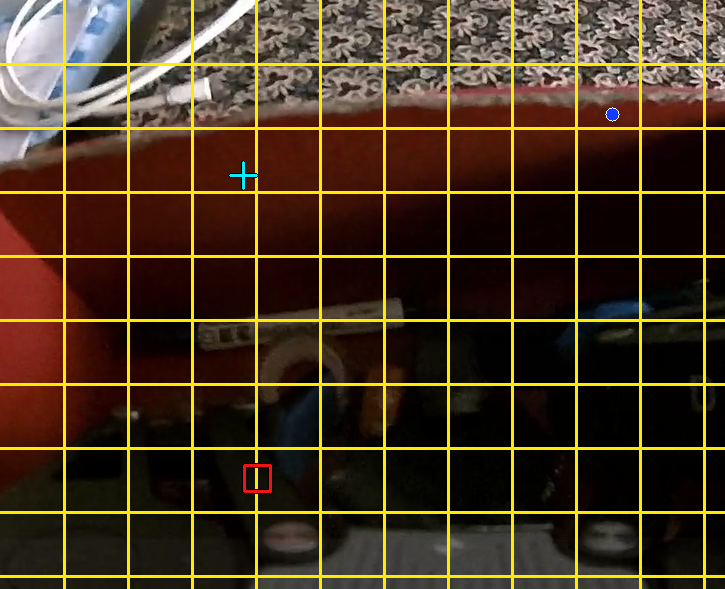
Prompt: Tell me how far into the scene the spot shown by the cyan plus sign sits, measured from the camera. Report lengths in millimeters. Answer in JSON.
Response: {"value_mm": 161}

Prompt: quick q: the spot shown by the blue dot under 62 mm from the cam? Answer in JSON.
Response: {"value": false}

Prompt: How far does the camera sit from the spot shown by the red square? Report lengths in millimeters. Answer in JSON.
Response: {"value_mm": 80}

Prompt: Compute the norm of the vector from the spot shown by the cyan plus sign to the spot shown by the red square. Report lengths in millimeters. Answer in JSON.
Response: {"value_mm": 106}

